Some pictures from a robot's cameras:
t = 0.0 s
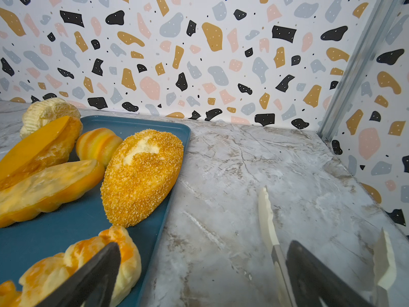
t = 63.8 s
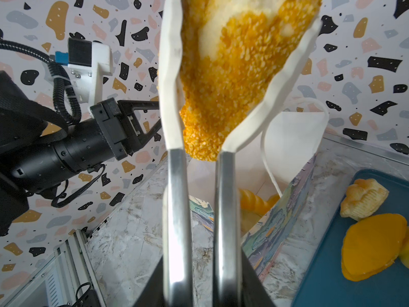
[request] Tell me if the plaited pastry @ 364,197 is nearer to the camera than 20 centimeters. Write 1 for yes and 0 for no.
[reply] 0
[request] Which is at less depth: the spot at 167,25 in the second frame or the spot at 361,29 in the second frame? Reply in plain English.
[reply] The spot at 167,25 in the second frame.
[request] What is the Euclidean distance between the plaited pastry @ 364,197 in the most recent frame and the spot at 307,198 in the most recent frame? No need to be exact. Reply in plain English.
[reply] It's about 12 centimeters.
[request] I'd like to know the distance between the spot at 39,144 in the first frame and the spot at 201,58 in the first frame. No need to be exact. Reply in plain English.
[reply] Straight line: 36 centimeters.
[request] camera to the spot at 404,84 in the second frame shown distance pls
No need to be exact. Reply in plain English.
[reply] Approximately 36 centimeters.
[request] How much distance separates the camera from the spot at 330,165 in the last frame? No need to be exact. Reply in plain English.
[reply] Approximately 47 centimeters.
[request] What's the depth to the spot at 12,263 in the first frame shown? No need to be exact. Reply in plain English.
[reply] Somewhere near 17 centimeters.
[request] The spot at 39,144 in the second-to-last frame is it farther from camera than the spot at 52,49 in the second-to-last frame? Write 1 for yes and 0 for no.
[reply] 0
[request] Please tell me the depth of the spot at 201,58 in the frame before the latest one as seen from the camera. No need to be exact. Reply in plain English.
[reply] The depth is 43 centimeters.
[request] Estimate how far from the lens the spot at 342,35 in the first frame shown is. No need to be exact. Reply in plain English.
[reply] About 38 centimeters from the camera.
